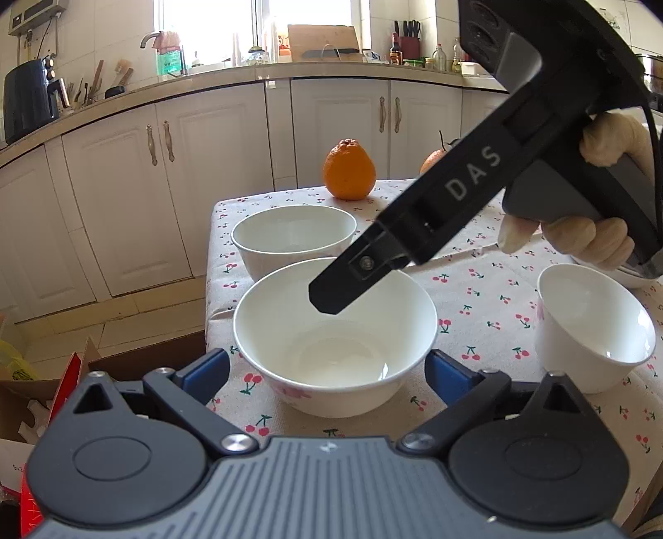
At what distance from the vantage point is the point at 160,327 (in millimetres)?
1063

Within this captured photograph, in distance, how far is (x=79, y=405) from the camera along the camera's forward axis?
60 mm

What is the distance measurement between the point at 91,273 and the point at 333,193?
1.066 m

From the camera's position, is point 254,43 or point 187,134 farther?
point 254,43

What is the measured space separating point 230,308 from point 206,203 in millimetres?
883

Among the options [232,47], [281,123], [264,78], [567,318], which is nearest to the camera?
[567,318]

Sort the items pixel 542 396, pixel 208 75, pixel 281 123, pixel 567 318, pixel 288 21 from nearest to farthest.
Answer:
pixel 542 396, pixel 567 318, pixel 208 75, pixel 281 123, pixel 288 21

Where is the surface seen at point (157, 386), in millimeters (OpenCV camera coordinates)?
(-54, 34, 82)

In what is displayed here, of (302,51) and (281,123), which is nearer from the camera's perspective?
(281,123)

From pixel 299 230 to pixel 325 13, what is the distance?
1614 mm

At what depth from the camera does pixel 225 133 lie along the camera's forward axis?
2.977 feet

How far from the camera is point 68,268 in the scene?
0.899 m

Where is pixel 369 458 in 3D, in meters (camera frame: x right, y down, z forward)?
(0.008, 0.036, 0.054)

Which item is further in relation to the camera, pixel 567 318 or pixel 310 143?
pixel 310 143

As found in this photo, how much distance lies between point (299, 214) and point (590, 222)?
256 mm

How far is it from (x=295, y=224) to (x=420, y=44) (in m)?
1.612

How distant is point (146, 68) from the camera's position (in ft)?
3.258

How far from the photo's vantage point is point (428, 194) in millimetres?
90

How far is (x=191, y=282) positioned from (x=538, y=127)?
1.224 m

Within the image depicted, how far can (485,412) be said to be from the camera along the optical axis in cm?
7.1

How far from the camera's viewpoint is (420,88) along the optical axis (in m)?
1.019

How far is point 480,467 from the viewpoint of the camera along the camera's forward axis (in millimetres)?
48

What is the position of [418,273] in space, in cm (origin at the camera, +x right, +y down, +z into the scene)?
(8.8, -0.5, 29.3)
